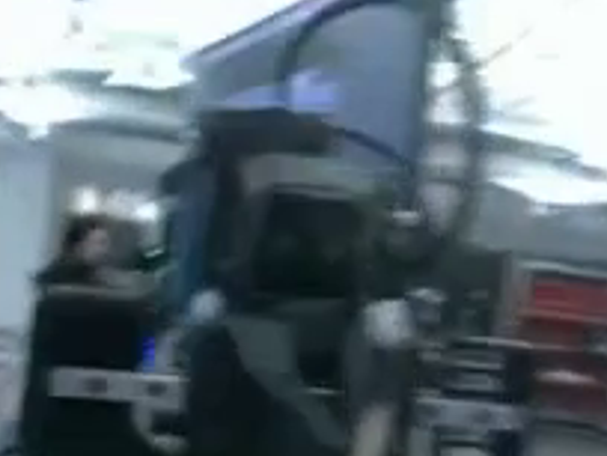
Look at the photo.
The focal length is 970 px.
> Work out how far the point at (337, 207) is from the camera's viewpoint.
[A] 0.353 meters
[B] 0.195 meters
[A] 0.353 meters
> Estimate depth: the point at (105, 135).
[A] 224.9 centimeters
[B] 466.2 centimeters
[B] 466.2 centimeters
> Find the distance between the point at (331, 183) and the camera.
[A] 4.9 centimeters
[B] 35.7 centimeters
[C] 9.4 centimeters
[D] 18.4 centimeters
[B] 35.7 centimeters
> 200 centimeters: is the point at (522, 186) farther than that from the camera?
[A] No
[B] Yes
[B] Yes
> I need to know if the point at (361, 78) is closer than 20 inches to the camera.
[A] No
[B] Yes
[A] No
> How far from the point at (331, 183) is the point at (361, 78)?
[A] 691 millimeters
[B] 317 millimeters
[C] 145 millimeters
[A] 691 millimeters
